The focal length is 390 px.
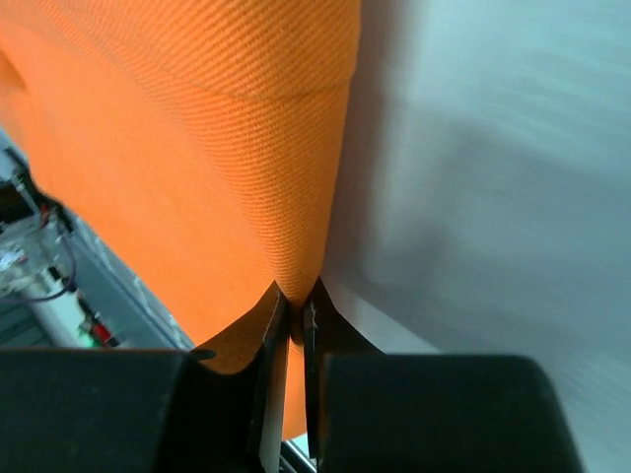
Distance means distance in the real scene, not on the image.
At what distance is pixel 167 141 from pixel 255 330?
123 millimetres

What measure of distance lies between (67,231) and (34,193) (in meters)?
0.073

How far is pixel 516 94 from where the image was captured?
0.074 m

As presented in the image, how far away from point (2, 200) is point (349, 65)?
0.665 meters

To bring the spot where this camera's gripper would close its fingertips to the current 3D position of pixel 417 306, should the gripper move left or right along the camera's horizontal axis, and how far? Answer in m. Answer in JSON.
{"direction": "right", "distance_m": 0.039}

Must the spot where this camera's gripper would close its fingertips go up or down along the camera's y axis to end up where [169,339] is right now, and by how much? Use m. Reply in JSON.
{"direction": "down", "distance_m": 0.103}

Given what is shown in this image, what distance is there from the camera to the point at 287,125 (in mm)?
93

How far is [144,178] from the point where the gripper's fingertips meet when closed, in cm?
12.2

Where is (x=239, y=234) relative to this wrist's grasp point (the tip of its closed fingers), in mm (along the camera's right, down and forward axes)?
(-28, -20, 22)

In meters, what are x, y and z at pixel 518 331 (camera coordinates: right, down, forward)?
(0.054, 0.024, 0.102)

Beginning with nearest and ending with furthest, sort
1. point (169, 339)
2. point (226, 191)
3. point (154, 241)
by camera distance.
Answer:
point (226, 191)
point (154, 241)
point (169, 339)

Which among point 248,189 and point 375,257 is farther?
point 375,257

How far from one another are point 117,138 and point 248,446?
0.202m

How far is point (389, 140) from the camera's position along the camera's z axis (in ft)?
0.330

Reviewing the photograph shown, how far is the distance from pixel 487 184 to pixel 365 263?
55 mm

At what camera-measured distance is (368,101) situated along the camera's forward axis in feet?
0.324

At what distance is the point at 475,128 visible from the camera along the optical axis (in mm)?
83

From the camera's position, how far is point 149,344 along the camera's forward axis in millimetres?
604

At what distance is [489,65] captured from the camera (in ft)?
0.246

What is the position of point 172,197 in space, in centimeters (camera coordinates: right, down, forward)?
(-7.5, -2.3, 20.0)

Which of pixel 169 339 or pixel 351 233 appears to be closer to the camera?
pixel 351 233

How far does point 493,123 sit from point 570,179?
0.061 ft

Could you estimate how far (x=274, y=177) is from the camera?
0.101 m

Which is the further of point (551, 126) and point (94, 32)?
point (94, 32)

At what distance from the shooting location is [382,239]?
0.122 m

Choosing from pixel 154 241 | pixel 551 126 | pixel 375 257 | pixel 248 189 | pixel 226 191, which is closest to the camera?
pixel 551 126

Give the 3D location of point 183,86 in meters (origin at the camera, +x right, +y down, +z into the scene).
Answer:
(-0.035, -0.041, 0.101)
